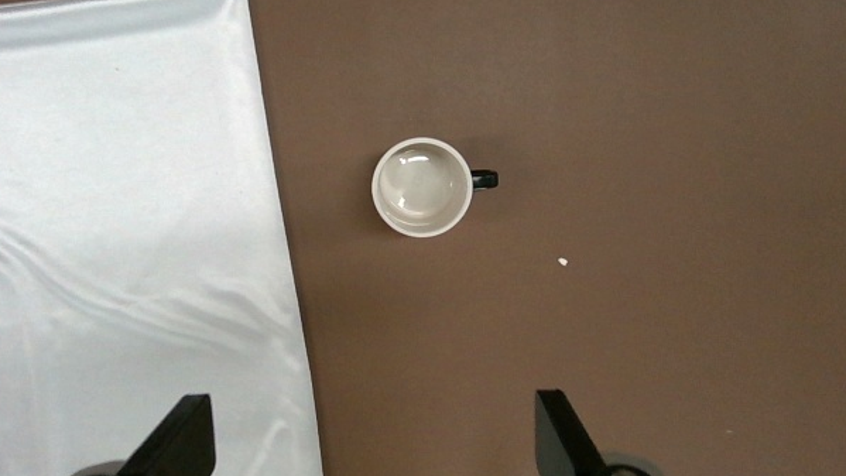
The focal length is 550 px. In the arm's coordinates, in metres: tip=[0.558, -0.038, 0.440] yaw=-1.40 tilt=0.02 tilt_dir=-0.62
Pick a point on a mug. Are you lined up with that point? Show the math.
Mug: pixel (425, 184)
Spot straight below the gripper: (391, 220)
Gap right in the image ≈ 0.038 m
Gap up in the image ≈ 0.034 m
Image right, in the arm's axes = (cos(yaw), sin(yaw)) = (cos(-1.40), sin(-1.40)) = (0.170, -0.985)
Image up, in the arm's axes = (-sin(yaw), cos(yaw)) = (0.985, 0.170)
Move = gap right * image right + gap up * image up = 0.038 * (0.170, -0.985) + 0.034 * (0.985, 0.170) = (0.040, -0.032) m
Goal = tip + move = (0.558, -0.038) + (0.040, -0.032) = (0.598, -0.070) m
Length of the move = sqrt(0.040^2 + (-0.032)^2) = 0.051 m
Lined up (within 0.02 m)? 0.051 >= 0.02, so no
